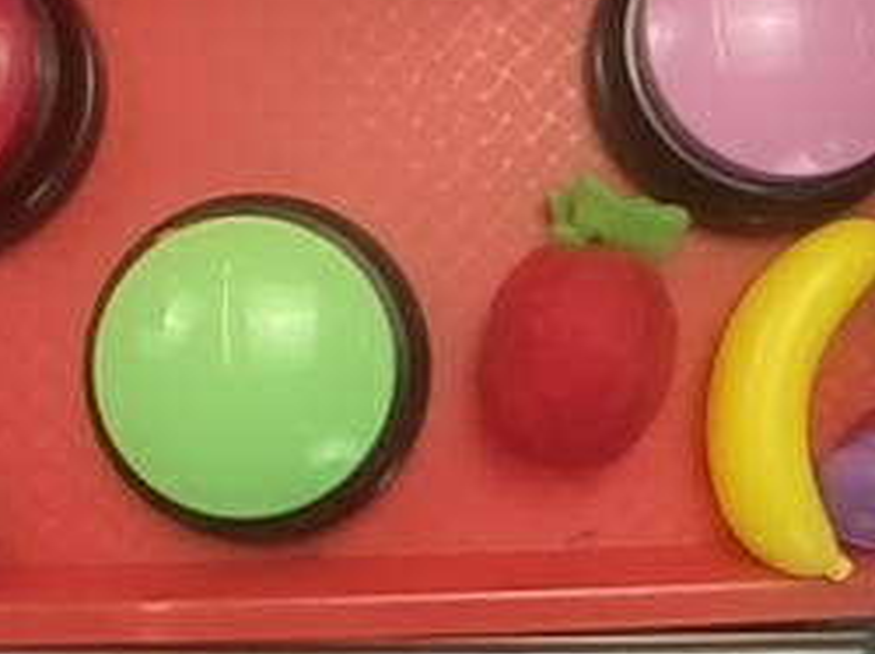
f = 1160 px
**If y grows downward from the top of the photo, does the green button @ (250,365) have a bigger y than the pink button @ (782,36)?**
yes

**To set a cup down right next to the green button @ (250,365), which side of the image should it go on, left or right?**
left

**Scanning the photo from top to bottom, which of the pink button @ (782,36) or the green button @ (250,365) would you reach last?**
the green button

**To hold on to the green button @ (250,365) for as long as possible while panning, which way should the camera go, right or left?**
left

